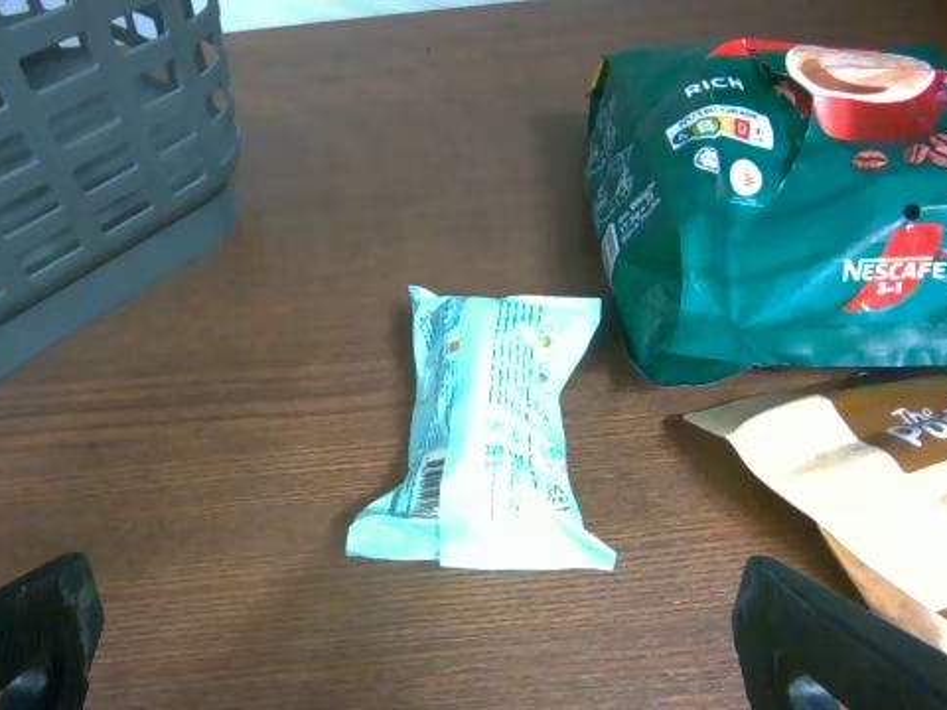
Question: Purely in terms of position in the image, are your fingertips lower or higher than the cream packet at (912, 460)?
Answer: lower

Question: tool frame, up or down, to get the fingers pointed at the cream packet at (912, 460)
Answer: down

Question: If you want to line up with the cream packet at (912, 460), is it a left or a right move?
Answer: right

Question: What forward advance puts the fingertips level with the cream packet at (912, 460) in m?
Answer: 0.107 meters

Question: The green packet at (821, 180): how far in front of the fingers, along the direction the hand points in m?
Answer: 0.186 meters

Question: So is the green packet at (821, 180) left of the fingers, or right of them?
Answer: right

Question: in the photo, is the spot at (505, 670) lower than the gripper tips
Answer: yes

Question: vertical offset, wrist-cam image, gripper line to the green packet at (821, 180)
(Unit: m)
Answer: 0.029 meters up

